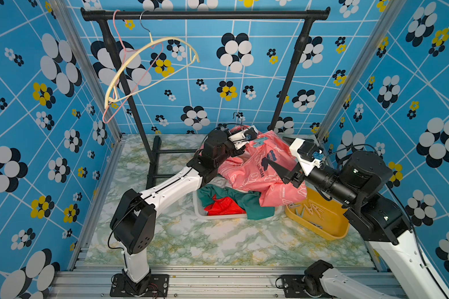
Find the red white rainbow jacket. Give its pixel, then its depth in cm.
(224, 206), 84.3 cm
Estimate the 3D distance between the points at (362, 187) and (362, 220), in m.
0.06
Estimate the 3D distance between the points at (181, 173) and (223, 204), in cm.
32.7
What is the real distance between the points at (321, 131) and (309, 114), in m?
0.15
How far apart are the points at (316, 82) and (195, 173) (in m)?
0.79
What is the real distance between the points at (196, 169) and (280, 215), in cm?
52.1
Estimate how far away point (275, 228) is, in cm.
88.7
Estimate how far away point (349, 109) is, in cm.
102.3
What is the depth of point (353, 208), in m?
0.42
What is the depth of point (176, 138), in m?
1.22
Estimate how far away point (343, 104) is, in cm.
105.5
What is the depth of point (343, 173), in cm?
42.9
